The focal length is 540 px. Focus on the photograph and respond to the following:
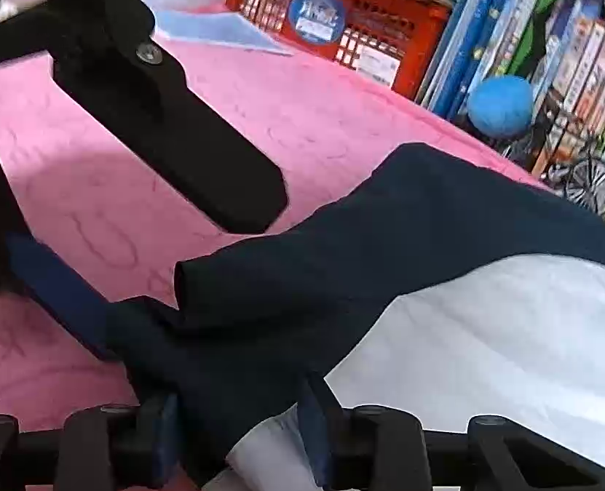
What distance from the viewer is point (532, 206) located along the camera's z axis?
0.278 m

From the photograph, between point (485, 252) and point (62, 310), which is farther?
point (485, 252)

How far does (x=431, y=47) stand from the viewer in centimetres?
61.1

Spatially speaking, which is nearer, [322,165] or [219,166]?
[219,166]

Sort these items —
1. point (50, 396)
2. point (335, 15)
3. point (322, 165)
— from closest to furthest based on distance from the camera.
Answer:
point (50, 396), point (322, 165), point (335, 15)

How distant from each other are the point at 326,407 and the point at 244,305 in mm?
84

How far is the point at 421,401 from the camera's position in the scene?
0.585 feet

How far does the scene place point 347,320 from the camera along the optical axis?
0.647ft

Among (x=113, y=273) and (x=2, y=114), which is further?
(x=2, y=114)

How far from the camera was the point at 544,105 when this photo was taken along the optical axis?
1.879 feet

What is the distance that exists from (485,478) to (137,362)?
4.93 inches

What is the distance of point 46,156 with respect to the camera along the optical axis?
29.8cm

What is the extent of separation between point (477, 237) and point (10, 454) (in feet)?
0.719

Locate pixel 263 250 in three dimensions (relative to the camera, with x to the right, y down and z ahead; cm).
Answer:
(-1.5, 0.2, 21.3)

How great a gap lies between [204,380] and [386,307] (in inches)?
3.02

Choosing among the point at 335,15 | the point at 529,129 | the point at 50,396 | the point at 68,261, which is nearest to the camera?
the point at 50,396

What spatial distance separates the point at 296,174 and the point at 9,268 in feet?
0.764

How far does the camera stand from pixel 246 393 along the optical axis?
0.549ft

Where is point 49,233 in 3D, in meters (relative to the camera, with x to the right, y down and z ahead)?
(-0.121, -0.006, 0.242)

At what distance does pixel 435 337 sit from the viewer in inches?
7.92

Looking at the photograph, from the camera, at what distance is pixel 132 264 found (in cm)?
24.4

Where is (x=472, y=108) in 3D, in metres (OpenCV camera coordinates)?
(0.192, -0.153, 0.579)

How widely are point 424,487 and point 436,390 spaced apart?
116mm
